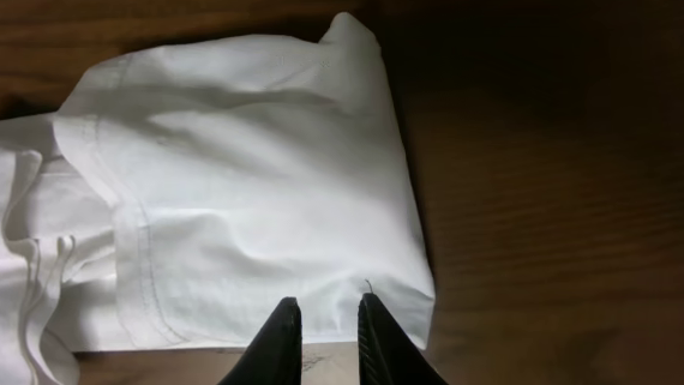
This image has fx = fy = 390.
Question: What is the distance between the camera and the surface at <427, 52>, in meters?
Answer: 0.20

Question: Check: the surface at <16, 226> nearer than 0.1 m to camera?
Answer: Nope

